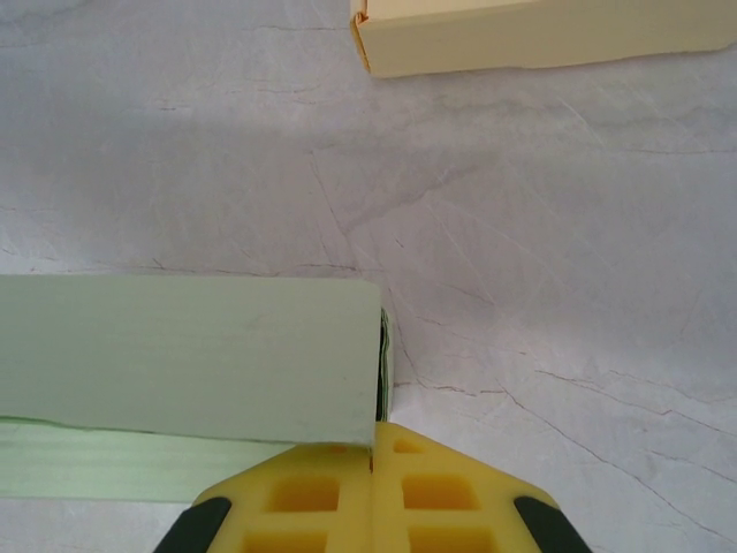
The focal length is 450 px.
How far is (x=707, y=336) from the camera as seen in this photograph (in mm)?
174

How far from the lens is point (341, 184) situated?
0.206 meters

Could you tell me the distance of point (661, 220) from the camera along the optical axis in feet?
0.589

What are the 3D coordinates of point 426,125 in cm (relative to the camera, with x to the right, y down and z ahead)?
(2.8, -6.8, 20.0)

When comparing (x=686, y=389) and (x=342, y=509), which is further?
(x=686, y=389)

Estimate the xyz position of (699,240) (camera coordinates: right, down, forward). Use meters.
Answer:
(0.132, -0.015, 0.176)

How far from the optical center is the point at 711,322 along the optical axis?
17.4 centimetres

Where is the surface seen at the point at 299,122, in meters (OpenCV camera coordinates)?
(-0.030, -0.073, 0.212)

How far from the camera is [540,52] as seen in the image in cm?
17.9

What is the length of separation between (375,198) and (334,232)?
24mm

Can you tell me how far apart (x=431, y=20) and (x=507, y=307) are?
0.114 meters

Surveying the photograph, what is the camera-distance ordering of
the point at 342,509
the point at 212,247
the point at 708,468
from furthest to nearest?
the point at 212,247 > the point at 708,468 > the point at 342,509

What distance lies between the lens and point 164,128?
0.226 metres

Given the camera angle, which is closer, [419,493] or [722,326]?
[419,493]

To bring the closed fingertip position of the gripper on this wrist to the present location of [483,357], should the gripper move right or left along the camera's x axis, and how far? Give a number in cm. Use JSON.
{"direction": "right", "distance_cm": 4.9}

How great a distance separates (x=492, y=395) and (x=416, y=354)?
0.036 metres

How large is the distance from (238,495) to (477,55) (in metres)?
0.180

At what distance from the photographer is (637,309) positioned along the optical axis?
0.179m

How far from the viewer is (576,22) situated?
161mm

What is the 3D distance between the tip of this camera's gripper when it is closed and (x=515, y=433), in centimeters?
11.4

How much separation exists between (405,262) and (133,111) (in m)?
0.161

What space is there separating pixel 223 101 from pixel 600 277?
7.46 inches

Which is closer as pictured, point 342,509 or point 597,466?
point 342,509

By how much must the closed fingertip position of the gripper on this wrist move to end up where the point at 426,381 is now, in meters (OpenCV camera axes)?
(0.026, 0.009, 0.100)

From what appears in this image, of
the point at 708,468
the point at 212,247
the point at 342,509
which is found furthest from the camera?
the point at 212,247

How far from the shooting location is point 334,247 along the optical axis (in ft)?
0.673

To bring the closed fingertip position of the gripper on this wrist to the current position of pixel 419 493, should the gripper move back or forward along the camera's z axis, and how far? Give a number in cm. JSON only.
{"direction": "back", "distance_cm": 2.1}
